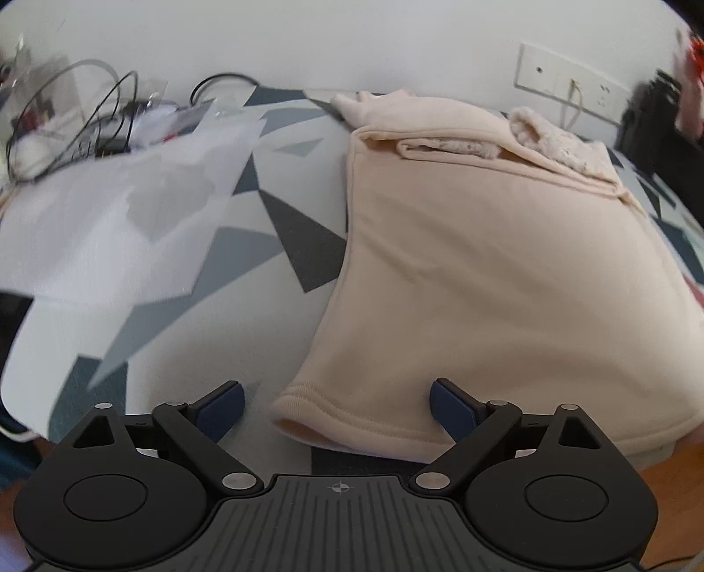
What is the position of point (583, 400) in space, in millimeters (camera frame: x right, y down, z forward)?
(149, 57, 158)

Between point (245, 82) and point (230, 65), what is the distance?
48 millimetres

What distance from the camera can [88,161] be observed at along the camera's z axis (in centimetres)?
36.3

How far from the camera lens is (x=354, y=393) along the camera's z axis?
0.16 m

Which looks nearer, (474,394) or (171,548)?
(171,548)

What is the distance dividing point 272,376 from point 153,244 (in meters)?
0.16

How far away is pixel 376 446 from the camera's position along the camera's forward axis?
14.4 cm

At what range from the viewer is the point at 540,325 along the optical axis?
19.1 centimetres

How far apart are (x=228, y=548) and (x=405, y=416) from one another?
127 mm

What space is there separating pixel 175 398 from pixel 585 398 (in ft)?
0.80

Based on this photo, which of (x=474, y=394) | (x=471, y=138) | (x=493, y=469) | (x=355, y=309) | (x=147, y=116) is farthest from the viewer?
(x=147, y=116)

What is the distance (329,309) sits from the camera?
7.73 inches

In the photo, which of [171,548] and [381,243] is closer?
[171,548]

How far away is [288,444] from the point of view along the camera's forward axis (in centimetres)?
15.0

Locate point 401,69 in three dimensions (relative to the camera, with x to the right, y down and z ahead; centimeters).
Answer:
(10.4, -42.1, 46.5)

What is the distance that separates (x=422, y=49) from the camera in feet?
1.41

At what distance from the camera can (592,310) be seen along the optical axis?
20.0 cm

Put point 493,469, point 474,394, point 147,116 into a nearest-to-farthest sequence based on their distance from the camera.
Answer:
1. point 493,469
2. point 474,394
3. point 147,116

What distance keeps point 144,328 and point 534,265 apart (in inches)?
11.31

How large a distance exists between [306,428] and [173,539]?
0.11m

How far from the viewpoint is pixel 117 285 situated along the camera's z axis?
0.691ft

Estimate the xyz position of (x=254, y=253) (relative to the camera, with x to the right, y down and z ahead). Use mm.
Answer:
(-63, -39, 229)

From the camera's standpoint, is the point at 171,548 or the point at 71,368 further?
the point at 71,368
